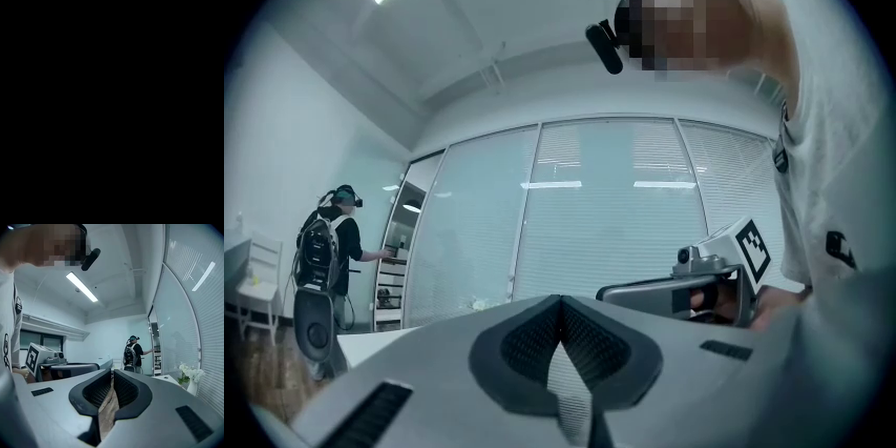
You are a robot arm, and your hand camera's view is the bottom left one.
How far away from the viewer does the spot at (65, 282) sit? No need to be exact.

1.6 metres

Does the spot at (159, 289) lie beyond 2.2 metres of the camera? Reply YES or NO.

NO

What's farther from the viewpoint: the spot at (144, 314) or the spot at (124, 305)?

The spot at (124, 305)

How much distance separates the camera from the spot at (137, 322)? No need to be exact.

2.5 metres

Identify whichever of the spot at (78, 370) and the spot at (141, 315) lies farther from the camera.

The spot at (141, 315)

